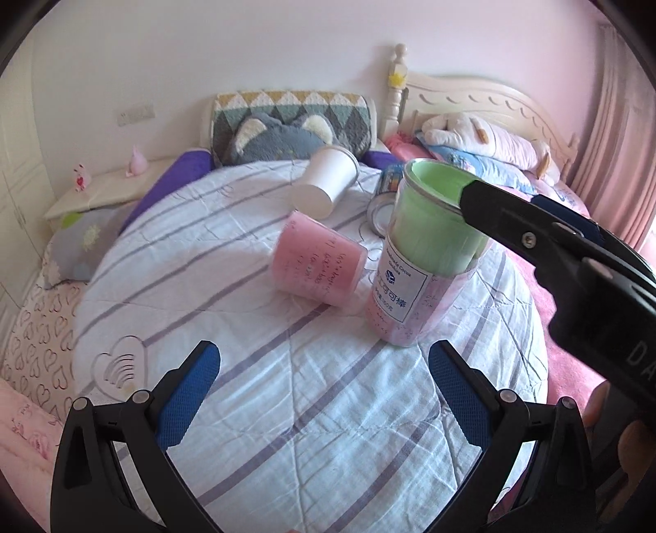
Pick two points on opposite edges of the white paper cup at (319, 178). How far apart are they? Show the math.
True size: about 5.8 cm
Endpoints: (305, 168), (343, 195)
Apparent size = sqrt((343 - 305)^2 + (195 - 168)^2) = 47 px
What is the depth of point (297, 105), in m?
0.87
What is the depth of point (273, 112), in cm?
85.5
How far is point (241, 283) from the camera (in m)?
0.23
